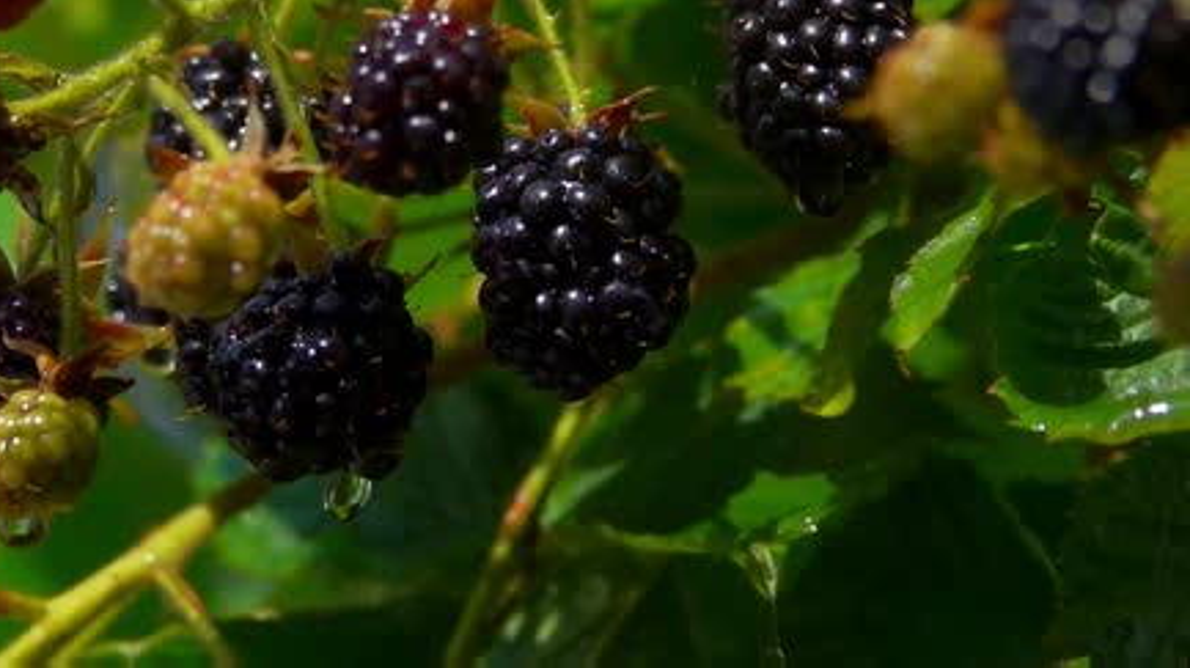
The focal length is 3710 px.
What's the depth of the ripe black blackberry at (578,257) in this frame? About 12 in
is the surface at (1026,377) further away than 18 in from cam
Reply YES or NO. NO
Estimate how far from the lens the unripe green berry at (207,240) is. About 11 in
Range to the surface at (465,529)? About 16 in
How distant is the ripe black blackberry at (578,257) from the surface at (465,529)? About 4 in
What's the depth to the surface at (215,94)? About 13 in
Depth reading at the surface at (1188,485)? About 12 in
